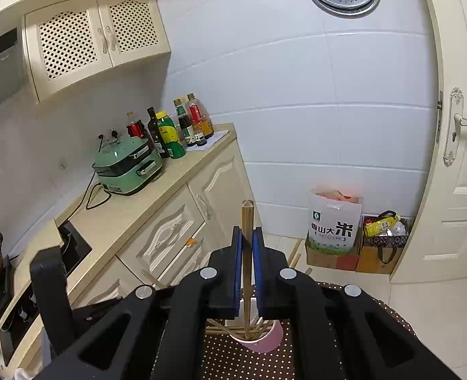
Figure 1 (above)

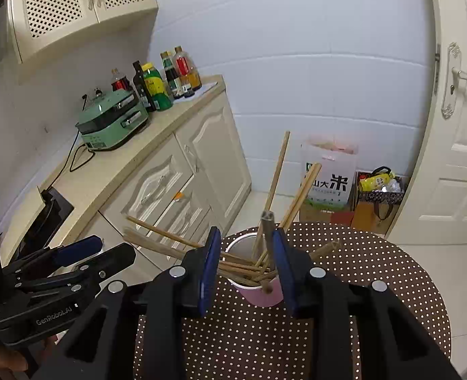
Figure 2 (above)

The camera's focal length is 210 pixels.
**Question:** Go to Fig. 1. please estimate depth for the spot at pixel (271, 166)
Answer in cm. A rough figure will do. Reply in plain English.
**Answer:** From where the picture was taken, the spot at pixel (271, 166) is about 108 cm away.

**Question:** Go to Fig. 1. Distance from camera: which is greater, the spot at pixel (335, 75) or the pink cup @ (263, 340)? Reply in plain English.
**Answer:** Between the spot at pixel (335, 75) and the pink cup @ (263, 340), the more distant from the lens is the spot at pixel (335, 75).

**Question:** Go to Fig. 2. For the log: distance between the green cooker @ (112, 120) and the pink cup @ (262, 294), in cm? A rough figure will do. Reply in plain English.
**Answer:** The vector from the green cooker @ (112, 120) to the pink cup @ (262, 294) has a length of 72 cm.

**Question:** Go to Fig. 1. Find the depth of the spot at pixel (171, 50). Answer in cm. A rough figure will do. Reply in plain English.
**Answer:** The image puts the spot at pixel (171, 50) at a depth of 91 cm.

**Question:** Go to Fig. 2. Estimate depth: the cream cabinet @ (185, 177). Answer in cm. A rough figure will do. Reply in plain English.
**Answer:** The cream cabinet @ (185, 177) lies at roughly 85 cm from the camera.

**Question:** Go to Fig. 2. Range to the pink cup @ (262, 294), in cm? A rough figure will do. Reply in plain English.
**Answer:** The distance between the lens and the pink cup @ (262, 294) is 24 cm.

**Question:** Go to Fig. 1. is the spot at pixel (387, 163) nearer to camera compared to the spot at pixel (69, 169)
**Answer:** yes

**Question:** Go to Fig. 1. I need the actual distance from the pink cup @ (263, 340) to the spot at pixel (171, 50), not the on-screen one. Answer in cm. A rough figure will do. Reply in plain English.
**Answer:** Between the pink cup @ (263, 340) and the spot at pixel (171, 50), the distance is 124 cm.

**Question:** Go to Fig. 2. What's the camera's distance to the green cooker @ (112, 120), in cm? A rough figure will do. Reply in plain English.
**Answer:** From the lens, the green cooker @ (112, 120) is about 63 cm away.

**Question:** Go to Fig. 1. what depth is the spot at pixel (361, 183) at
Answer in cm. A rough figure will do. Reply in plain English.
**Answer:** The estimated depth of the spot at pixel (361, 183) from the camera is 85 cm.

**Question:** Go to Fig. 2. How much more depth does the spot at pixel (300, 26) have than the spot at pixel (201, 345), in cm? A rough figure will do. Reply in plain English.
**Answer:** Relative to the camera, the spot at pixel (300, 26) is deeper than the spot at pixel (201, 345) by 32 cm.

